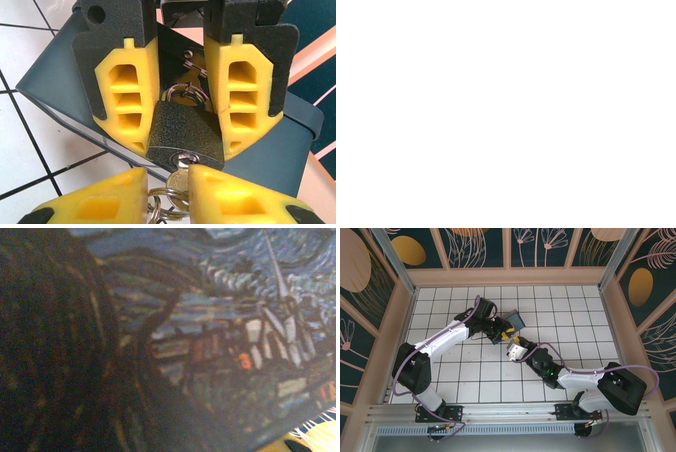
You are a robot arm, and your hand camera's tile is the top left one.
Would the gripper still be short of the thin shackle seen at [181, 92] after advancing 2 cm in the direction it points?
yes
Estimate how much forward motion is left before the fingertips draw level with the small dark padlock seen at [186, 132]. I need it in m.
0.018
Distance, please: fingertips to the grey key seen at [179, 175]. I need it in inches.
0.4
